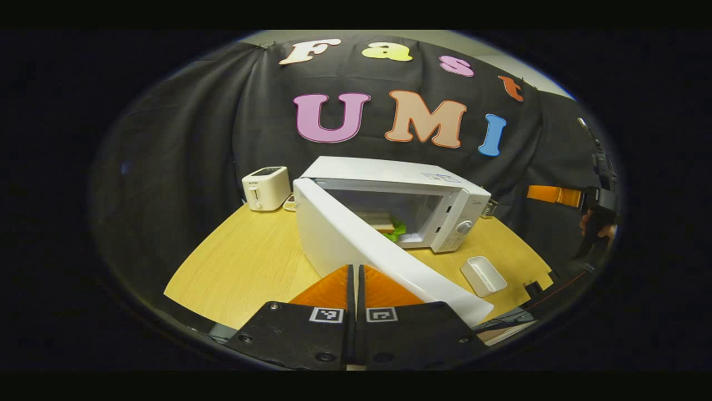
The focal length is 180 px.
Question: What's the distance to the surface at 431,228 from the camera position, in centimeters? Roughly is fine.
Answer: About 41 cm

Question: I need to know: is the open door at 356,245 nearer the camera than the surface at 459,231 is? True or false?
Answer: True

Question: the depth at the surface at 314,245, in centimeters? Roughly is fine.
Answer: About 28 cm

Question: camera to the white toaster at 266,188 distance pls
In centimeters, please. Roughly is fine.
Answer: About 55 cm

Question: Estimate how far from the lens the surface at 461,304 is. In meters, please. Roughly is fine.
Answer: About 0.09 m

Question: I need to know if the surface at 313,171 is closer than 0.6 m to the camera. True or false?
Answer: True

